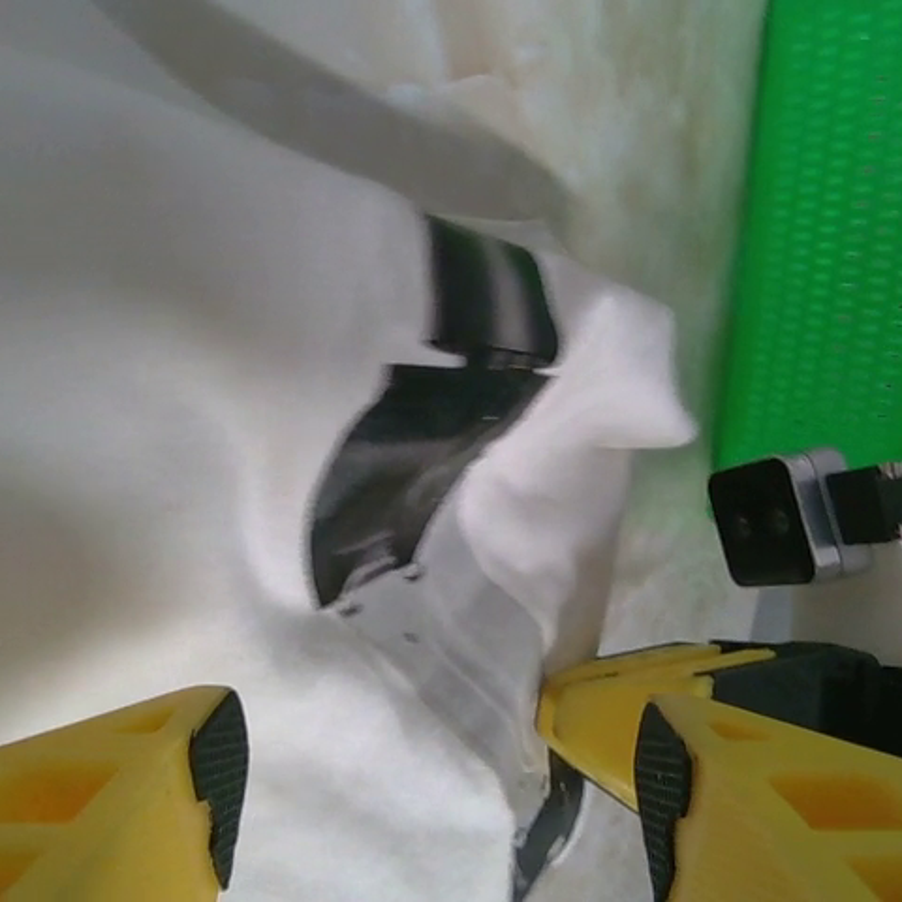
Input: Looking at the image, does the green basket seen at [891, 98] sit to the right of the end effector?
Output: Yes.
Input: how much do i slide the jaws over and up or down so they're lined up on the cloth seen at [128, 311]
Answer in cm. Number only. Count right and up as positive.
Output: -4.3, +4.6
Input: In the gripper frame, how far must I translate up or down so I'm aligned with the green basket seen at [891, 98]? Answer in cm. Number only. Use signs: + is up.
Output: +7.3
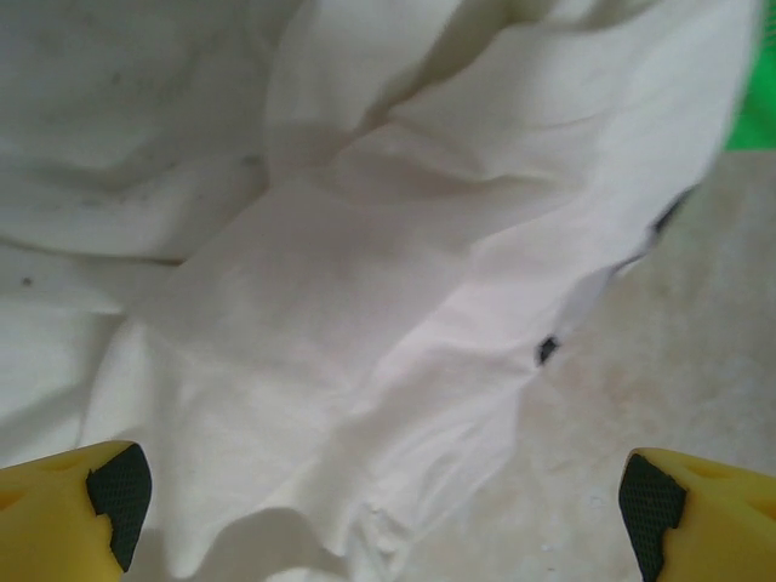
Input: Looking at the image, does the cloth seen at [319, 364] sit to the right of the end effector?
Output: No.
